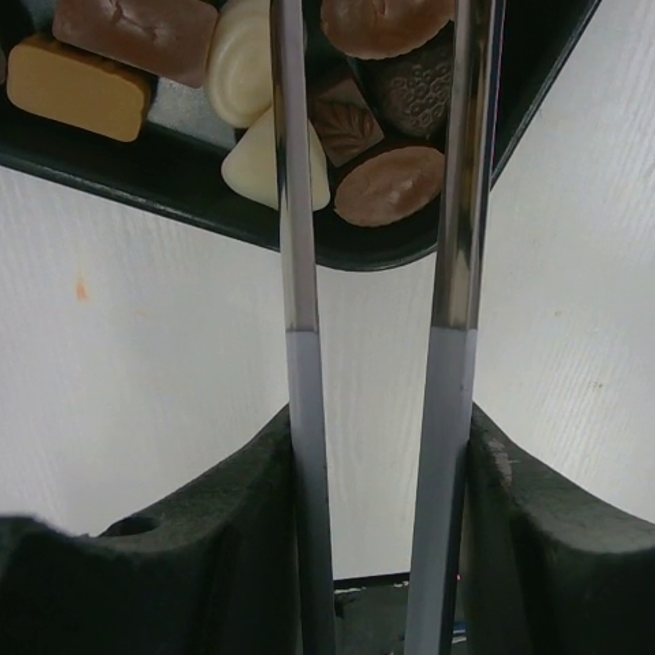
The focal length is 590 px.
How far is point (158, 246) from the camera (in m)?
0.199
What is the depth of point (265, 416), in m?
0.255
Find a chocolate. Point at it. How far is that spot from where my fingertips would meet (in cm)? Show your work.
Where the fingertips would meet: pixel (382, 403), depth ≈ 14.9 cm
Chocolate: pixel (374, 27), depth ≈ 15.3 cm
Forward = object depth - fingertip depth = 15.3 - 14.9 = 0.4 cm
Right of the fingertips ≈ -0.2 cm
Down from the fingertips ≈ -9.7 cm
Total distance = sqrt(forward^2 + right^2 + down^2) = sqrt(0.4^2 + (-0.2)^2 + (-9.7)^2) = 9.7 cm
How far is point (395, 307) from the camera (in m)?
0.231
